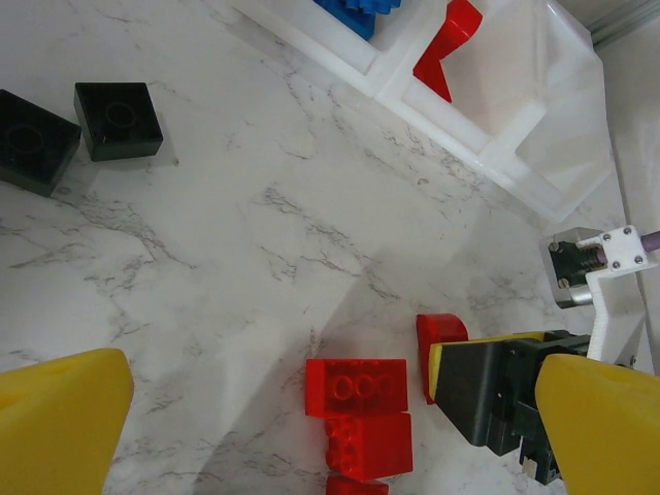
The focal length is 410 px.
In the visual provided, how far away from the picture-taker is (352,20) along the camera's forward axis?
0.28 m

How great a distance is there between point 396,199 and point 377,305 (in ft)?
0.29

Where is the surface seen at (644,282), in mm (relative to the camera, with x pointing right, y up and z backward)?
(459, -53, -581)

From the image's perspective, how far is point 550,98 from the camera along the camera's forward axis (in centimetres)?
44.6

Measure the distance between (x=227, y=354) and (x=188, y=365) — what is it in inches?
0.84

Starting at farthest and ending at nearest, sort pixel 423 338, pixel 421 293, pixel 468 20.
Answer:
1. pixel 468 20
2. pixel 421 293
3. pixel 423 338

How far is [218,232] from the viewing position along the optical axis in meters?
0.23

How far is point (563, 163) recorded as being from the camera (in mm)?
406

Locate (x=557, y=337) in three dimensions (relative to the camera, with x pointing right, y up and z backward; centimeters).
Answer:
(14.3, -5.8, -25.1)

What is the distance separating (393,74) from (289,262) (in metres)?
0.15

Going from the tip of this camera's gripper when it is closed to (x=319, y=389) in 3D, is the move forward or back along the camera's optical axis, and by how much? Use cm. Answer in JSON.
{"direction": "forward", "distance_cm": 13.0}

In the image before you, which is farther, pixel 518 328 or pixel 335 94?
pixel 518 328

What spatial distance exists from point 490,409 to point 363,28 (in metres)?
0.27

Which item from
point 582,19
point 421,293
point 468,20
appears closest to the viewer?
point 421,293

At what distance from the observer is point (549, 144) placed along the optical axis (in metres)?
0.43

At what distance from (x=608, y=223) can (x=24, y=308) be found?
634 mm

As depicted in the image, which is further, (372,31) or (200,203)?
(372,31)

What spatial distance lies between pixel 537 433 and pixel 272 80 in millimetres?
261

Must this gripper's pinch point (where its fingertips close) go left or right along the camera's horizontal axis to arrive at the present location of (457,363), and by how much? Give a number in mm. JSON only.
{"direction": "right", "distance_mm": 74}

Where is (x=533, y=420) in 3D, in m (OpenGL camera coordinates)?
(0.099, -0.084, -0.193)

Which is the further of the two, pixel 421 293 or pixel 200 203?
pixel 421 293

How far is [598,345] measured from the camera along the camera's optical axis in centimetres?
18.8

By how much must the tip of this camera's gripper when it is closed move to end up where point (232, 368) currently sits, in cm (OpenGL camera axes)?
(-5.3, -3.7, -12.4)

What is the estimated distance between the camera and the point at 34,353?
0.568 feet

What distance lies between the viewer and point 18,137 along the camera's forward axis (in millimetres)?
168

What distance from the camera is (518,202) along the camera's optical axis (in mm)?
421

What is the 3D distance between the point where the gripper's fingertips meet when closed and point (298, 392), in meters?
0.15
